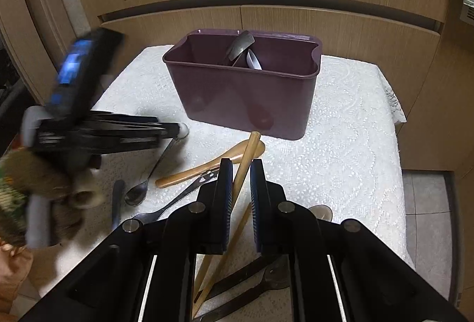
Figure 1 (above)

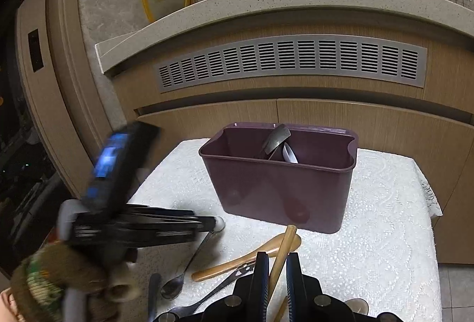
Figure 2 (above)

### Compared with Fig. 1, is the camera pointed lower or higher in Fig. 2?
Higher.

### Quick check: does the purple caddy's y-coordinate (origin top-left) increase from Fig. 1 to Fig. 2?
Yes.

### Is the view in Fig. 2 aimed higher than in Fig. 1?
Yes.

